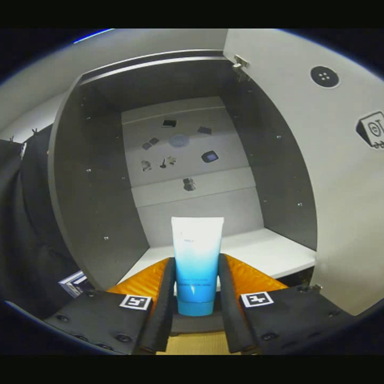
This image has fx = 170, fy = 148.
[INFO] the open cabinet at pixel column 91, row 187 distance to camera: 312 mm
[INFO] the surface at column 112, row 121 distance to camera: 540 mm
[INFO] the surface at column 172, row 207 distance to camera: 597 mm
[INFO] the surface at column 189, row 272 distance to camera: 130 mm
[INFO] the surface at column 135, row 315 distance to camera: 61 mm
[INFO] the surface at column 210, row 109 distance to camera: 649 mm
